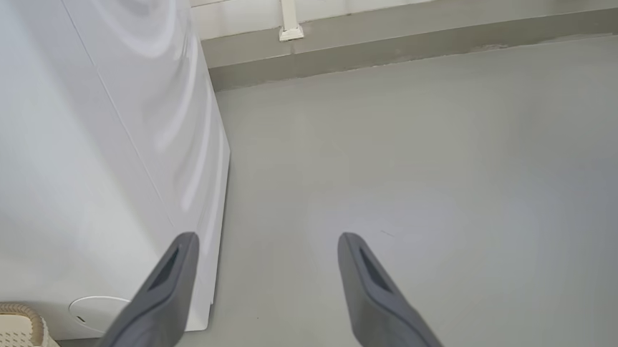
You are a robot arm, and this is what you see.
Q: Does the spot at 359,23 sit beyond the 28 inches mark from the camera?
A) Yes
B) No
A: A
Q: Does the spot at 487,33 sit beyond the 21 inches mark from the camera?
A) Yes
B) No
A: A
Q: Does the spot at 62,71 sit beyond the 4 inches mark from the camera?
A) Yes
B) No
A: A
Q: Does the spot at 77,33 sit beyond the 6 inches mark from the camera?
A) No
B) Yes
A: B
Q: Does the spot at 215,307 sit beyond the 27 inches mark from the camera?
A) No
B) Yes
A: A
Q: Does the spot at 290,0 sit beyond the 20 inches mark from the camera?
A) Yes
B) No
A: A
